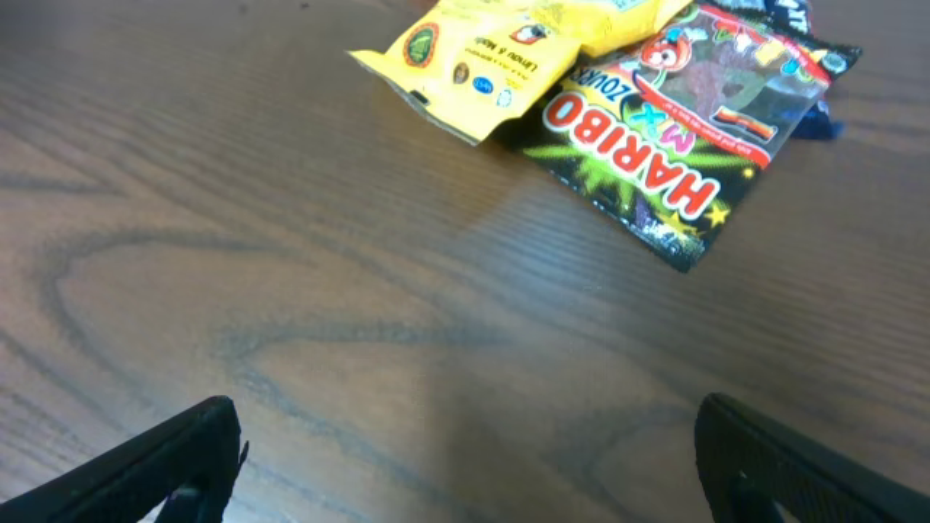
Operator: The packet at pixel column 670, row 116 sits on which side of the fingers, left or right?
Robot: Right
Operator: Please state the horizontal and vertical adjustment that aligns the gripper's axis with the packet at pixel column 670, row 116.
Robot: 10.4 centimeters right, then 3.8 centimeters up
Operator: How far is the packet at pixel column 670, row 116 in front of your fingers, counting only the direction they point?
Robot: 17.3 centimeters
